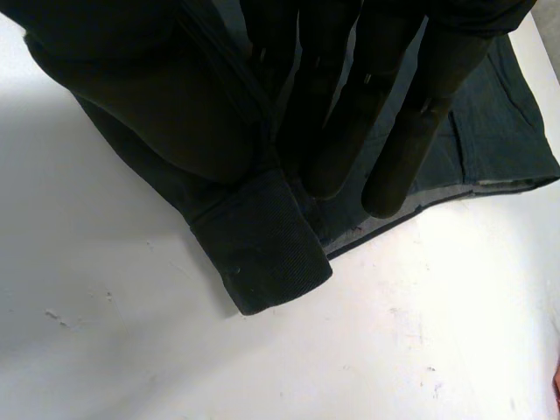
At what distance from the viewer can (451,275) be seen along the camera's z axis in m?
0.235

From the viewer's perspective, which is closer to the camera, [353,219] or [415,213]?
[353,219]

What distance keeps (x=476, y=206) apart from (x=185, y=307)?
0.251m

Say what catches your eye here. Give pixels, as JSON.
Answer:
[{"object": "garment", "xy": [263, 255]}]

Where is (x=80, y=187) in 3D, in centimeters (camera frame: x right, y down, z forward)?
(-6.9, -0.7, 12.0)

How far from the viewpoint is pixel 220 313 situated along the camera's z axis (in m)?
0.137

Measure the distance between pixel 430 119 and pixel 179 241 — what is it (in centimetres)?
10.2

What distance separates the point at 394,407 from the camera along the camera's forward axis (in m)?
0.177

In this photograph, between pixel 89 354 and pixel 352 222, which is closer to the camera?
pixel 89 354

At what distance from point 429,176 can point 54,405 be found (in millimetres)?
237

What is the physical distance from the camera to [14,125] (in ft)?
0.374

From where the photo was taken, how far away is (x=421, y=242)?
0.225 metres

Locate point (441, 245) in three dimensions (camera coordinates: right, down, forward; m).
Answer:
(0.114, 0.026, 0.237)

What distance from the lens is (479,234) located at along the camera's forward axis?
272mm

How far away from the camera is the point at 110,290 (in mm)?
118

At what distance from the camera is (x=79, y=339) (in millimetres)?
110

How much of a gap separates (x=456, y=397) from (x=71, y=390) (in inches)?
8.22

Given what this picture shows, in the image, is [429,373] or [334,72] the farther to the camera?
[429,373]
